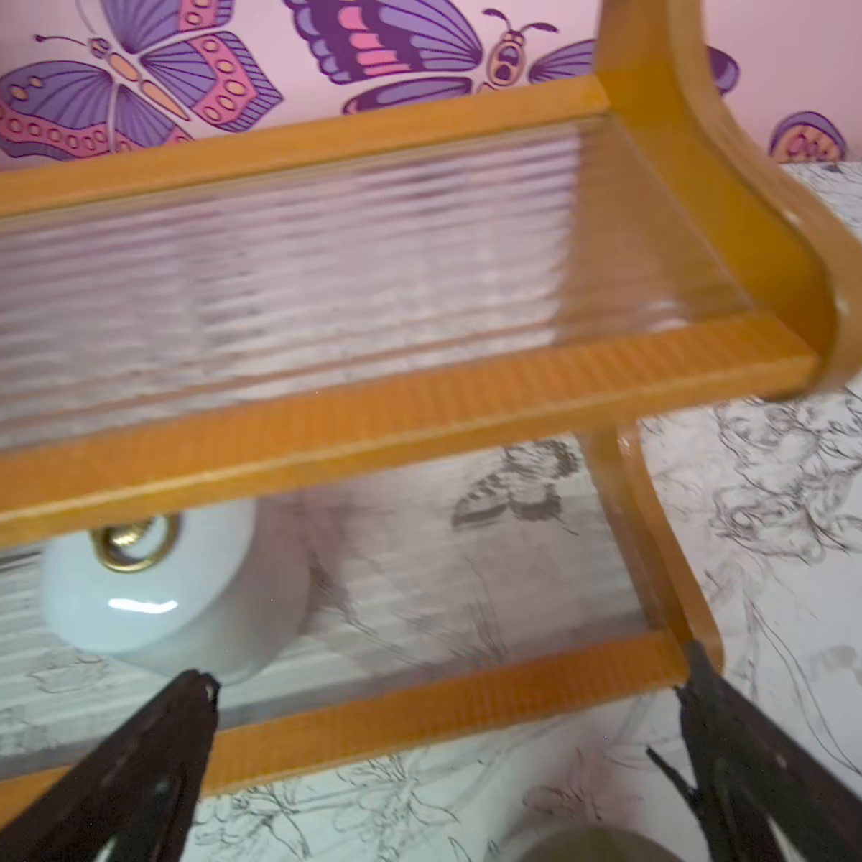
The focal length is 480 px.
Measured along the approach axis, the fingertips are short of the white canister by 2.1 in.
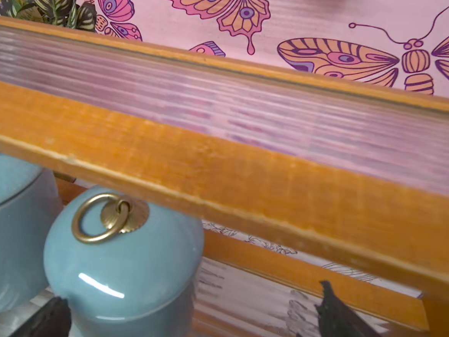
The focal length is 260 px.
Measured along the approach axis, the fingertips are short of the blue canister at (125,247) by 0.7 in.
